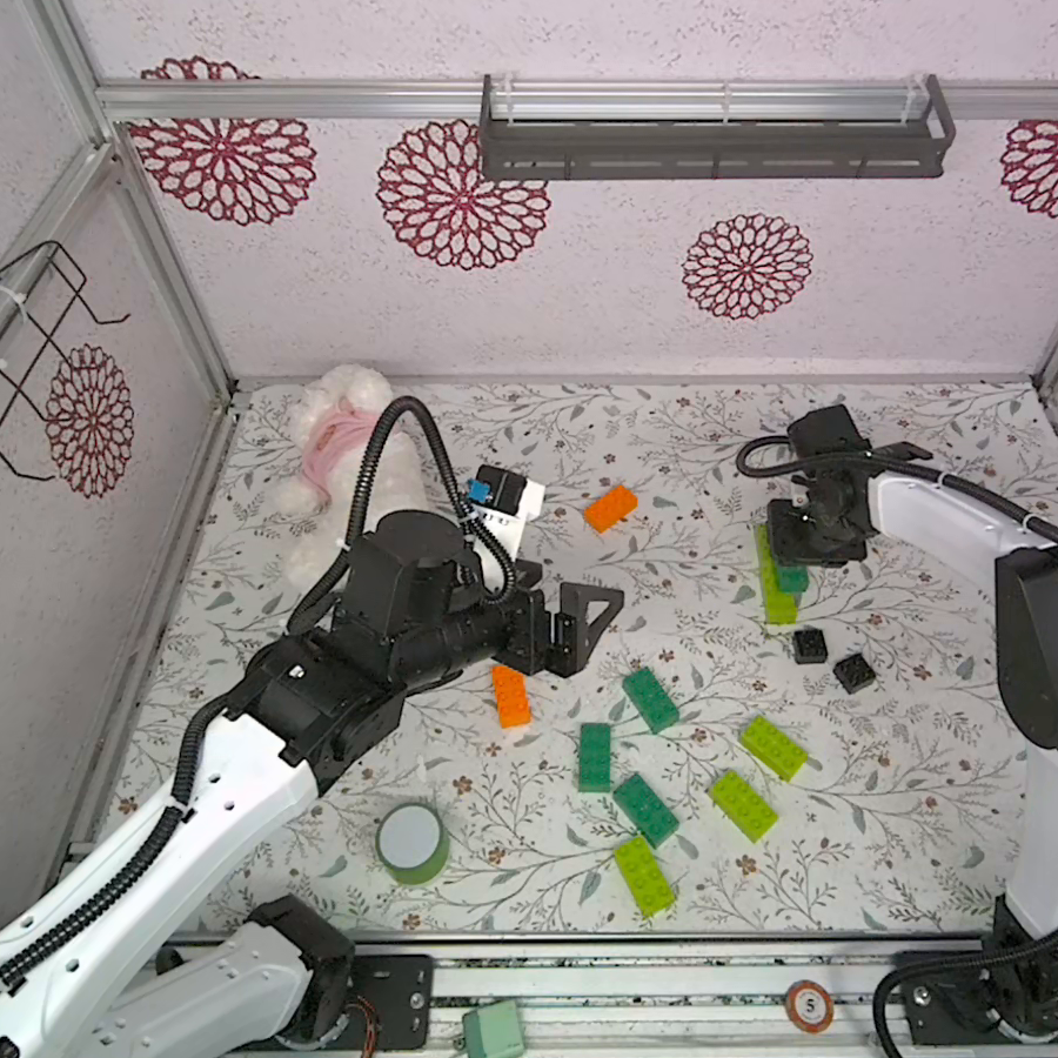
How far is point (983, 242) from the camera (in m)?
1.116
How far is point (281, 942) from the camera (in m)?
0.646
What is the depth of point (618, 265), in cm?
113.8
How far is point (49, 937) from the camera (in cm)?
41.7
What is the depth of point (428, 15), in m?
0.896
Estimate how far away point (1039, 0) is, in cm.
88.4
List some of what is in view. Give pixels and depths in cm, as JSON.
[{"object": "green connector block", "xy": [496, 1023], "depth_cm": 73.2}, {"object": "lime lego brick", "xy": [748, 808], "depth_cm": 84.8}, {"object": "lime lego brick", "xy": [644, 877], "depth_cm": 80.8}, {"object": "lime lego brick", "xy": [767, 743], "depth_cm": 89.0}, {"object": "green tape roll", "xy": [412, 838], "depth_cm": 78.9}, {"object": "black small lego", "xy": [855, 674], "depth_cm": 93.5}]
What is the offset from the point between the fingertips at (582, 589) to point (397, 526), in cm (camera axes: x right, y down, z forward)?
-11.7, -6.4, -16.4
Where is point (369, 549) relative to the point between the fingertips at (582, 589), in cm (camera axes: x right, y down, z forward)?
-12.7, -5.2, -19.3
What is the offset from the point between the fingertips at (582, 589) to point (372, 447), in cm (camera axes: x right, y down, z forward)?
-12.7, -11.5, -18.8
